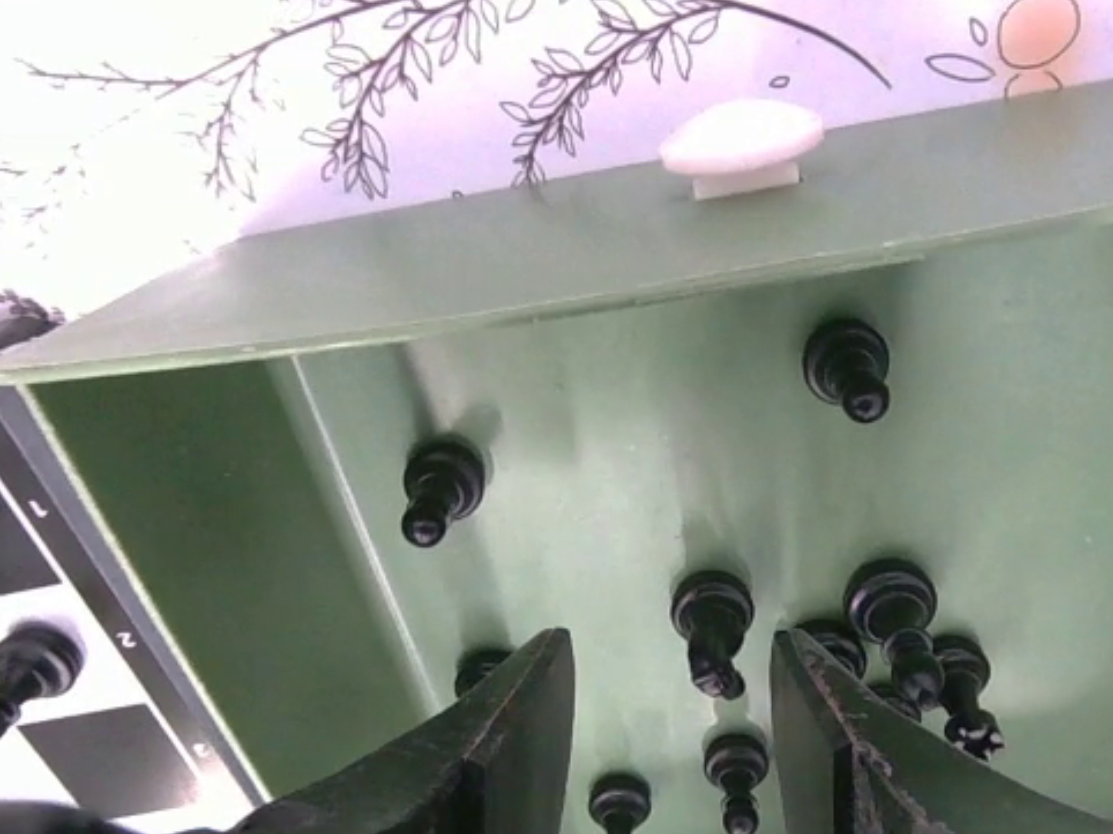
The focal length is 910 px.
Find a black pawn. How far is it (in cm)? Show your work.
Pixel: (444, 479)
Opposite edges: (405, 493), (483, 493)
Apparent size = 483 - 405 = 78 px
Physical size ≈ 1.5 cm
Distance from the camera = focal length · physical size / apparent size = 910 · 1.5 / 78 = 17.5 cm
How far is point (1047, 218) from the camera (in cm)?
9.0
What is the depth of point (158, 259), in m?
0.159
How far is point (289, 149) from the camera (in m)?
0.150
